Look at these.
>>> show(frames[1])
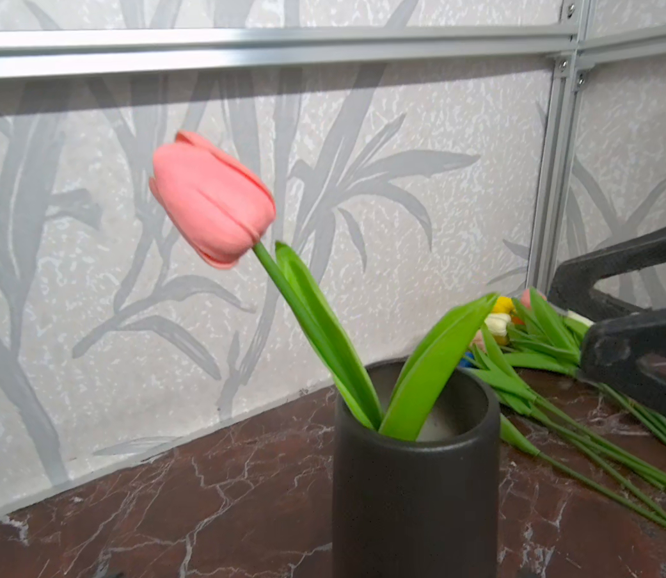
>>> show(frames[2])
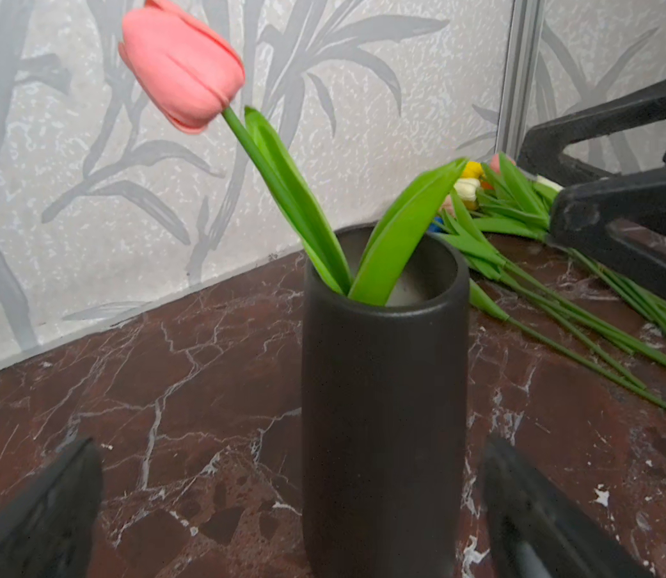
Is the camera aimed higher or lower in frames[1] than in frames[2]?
Higher

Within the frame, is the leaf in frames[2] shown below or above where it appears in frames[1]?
Above

